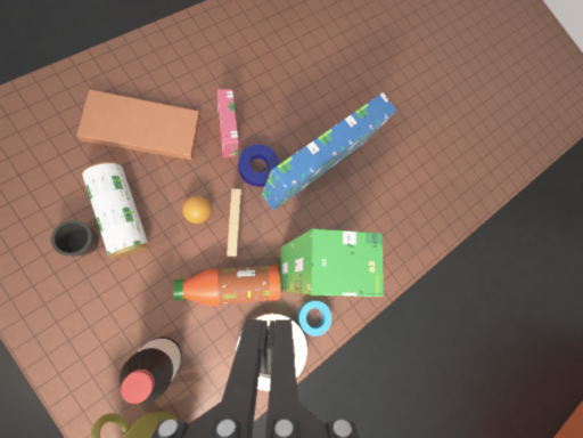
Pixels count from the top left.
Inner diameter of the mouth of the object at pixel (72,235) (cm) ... 4.1
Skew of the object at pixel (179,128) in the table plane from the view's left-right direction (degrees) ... 6
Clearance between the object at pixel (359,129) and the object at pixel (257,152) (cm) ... 0.7
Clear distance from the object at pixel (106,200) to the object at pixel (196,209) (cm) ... 6.1
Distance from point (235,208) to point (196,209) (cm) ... 5.8
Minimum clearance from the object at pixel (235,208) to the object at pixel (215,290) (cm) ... 1.8
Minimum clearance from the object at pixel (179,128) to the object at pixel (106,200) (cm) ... 3.6
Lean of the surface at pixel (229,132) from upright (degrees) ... 90
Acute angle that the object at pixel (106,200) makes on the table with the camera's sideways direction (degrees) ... 68
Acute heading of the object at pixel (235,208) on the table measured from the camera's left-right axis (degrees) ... 88
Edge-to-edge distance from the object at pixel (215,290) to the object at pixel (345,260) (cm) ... 0.8
